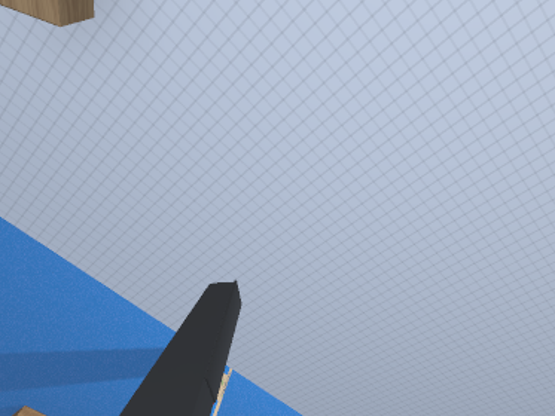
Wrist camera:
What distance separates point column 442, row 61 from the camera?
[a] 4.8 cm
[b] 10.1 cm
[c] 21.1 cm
[c] 21.1 cm
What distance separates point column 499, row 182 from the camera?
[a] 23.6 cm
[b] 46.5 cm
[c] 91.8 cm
[a] 23.6 cm
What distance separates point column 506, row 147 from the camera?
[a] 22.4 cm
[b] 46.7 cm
[a] 22.4 cm
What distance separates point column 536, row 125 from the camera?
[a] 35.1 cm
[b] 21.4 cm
[b] 21.4 cm
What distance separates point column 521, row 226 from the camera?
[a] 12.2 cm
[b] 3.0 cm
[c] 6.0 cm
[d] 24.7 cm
[d] 24.7 cm
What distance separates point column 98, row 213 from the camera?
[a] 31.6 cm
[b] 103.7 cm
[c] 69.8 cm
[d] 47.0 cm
[a] 31.6 cm
